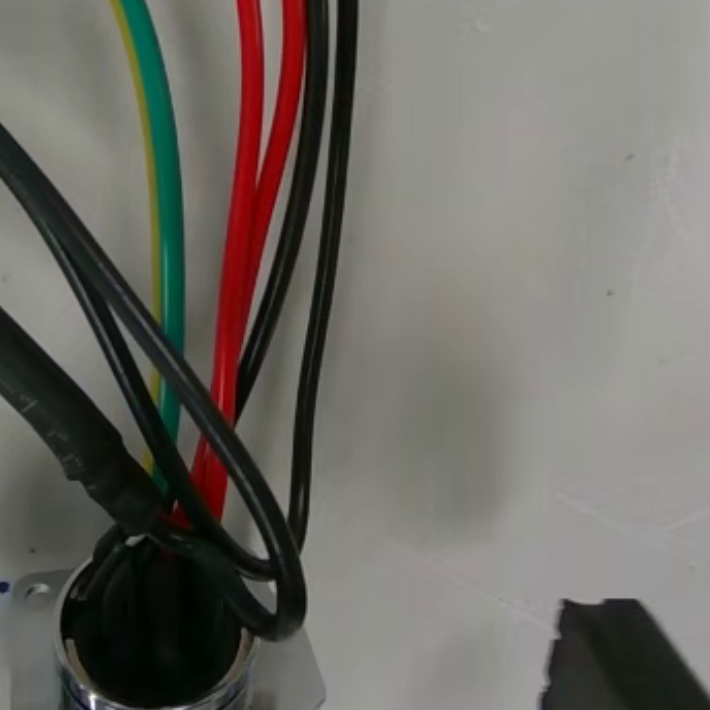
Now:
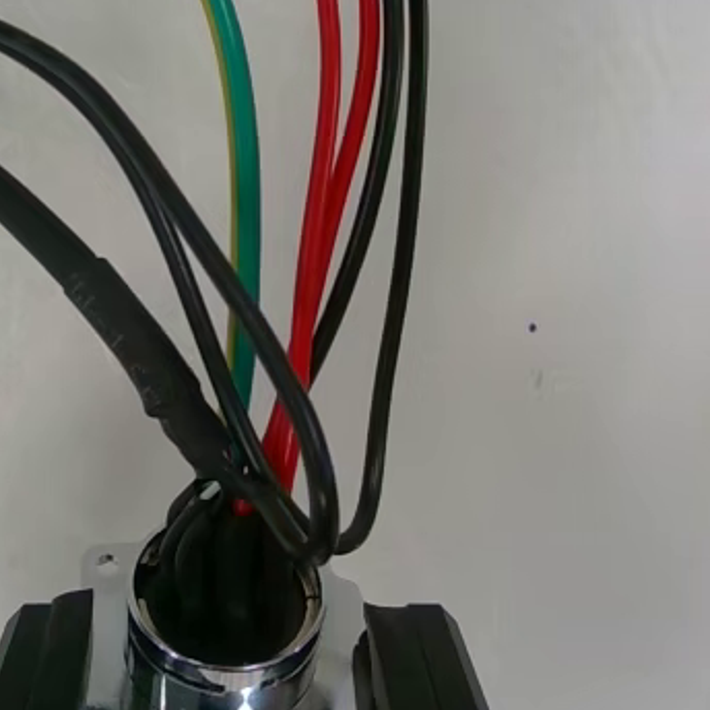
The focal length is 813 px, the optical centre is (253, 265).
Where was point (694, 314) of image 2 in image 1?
out of view
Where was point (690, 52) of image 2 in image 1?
out of view
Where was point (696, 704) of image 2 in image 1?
[458, 529]
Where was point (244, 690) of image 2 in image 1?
moved
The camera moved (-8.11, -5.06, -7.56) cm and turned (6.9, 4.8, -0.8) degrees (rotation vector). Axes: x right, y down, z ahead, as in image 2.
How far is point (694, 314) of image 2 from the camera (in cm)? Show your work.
Same point in image 1: out of view, so can't triangulate
Depth: about 16.9 cm
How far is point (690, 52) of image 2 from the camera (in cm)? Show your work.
Same point in image 1: out of view, so can't triangulate
Depth: about 16.3 cm
